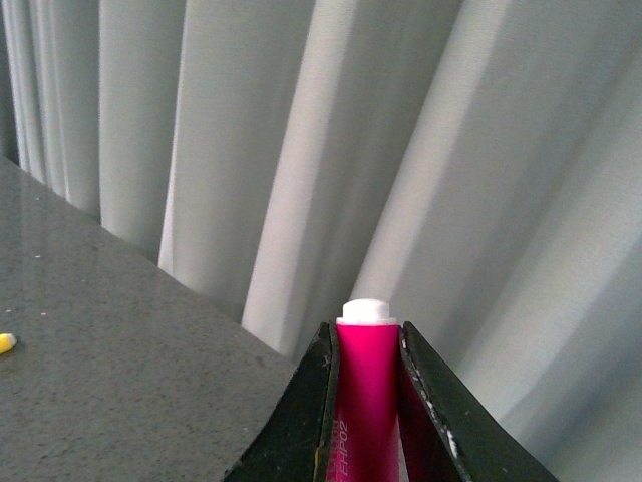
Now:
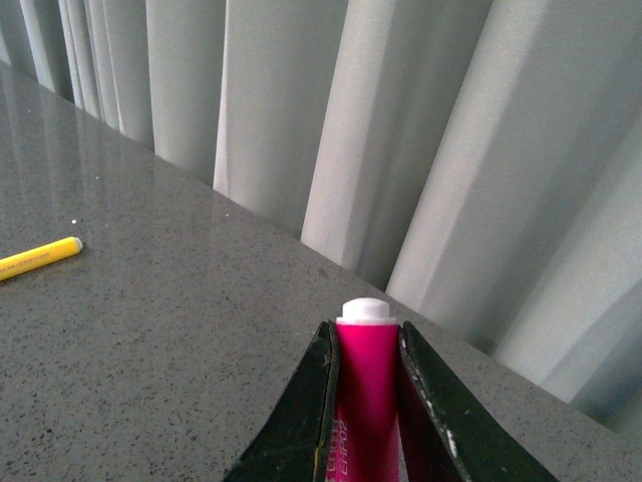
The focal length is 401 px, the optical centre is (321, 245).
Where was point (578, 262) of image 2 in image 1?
[481, 369]
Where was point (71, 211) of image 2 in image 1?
[7, 298]
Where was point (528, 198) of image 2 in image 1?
[441, 307]
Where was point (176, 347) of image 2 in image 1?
[106, 457]
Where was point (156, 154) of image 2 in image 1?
[102, 226]
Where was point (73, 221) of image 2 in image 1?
[8, 310]
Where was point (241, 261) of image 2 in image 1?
[180, 351]
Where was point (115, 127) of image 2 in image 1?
[62, 194]
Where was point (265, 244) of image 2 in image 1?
[205, 330]
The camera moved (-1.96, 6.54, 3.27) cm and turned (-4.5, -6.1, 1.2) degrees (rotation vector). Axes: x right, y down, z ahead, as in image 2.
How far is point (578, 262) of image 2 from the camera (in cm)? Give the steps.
In image 1: (481, 369)
Lens distortion: small
With the camera's turn undone = (481, 369) rotated by (4.5, 6.1, -1.2) degrees = (531, 337)
Shift in y = 337 - 262 = 75 px
Pixels from centre = 337 - 245 = 92 px
Depth = (focal length * move down - pixels from centre * move ahead) / shift = (401 * 6.54 - 92 * 3.27) / 75 = (2622.54 - 300.84) / 75 = 2321.7 / 75 = 31.0 cm
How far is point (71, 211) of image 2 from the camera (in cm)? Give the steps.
In image 1: (7, 298)
Lens distortion: small
With the camera's turn undone = (7, 298) rotated by (4.5, 6.1, -1.2) degrees = (74, 269)
Shift in y = 269 - 211 = 58 px
Pixels from centre = 269 - 245 = 24 px
Depth = (focal length * move down - pixels from centre * move ahead) / shift = (401 * 6.54 - 24 * 3.27) / 58 = (2622.54 - 78.48) / 58 = 2544.06 / 58 = 43.9 cm
